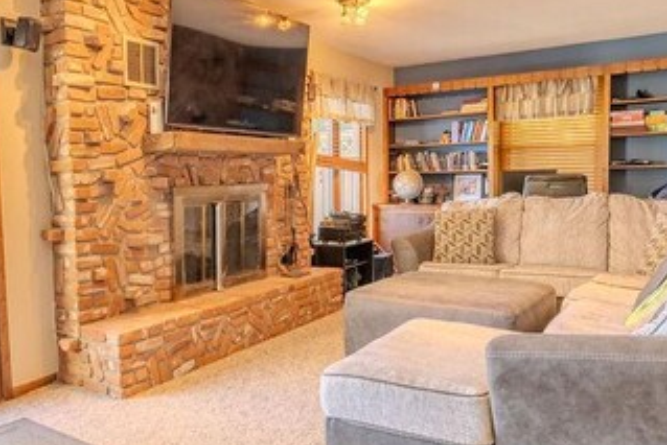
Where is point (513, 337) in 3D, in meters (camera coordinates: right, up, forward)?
(0.48, -0.31, 1.79)

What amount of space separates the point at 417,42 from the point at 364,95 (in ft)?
2.65

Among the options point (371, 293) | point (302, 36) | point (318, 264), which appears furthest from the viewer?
point (318, 264)

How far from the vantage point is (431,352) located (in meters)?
2.13

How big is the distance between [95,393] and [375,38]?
3.75 m

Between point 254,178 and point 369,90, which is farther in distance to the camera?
point 369,90

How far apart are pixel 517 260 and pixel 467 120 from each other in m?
2.38

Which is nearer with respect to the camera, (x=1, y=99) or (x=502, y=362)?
(x=502, y=362)

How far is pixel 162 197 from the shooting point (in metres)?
3.60

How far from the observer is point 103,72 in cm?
320

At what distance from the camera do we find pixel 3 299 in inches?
116

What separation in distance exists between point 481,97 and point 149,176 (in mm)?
4089

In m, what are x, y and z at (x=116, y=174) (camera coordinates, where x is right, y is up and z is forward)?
(-1.16, 0.25, 3.27)

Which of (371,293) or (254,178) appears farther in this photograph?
(254,178)

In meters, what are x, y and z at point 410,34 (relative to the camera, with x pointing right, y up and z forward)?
(0.62, 1.56, 5.35)

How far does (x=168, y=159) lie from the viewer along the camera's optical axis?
362 centimetres

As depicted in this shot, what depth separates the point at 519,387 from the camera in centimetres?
172

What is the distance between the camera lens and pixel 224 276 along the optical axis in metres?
4.07

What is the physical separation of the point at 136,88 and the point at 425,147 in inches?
157

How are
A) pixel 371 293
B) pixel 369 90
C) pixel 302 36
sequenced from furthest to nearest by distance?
pixel 369 90
pixel 302 36
pixel 371 293

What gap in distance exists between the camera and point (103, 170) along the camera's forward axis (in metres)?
3.20

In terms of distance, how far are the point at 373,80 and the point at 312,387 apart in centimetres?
409

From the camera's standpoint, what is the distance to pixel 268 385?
3.21 m
